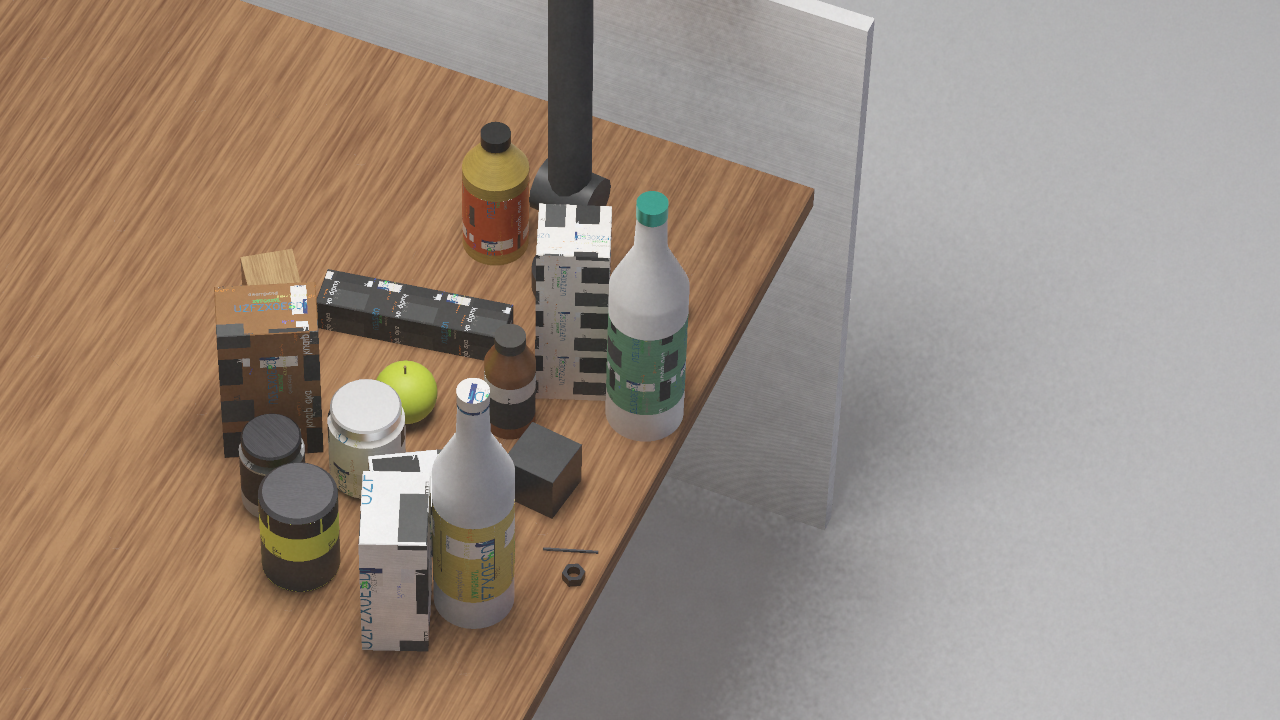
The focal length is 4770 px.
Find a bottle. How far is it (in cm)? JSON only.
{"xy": [510, 382], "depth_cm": 453.8}
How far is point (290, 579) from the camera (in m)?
4.459
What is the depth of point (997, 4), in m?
5.942
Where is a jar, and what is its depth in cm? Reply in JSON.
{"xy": [362, 430], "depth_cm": 447.5}
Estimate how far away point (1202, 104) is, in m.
5.839
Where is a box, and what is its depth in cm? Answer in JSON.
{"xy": [269, 359], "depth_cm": 447.5}
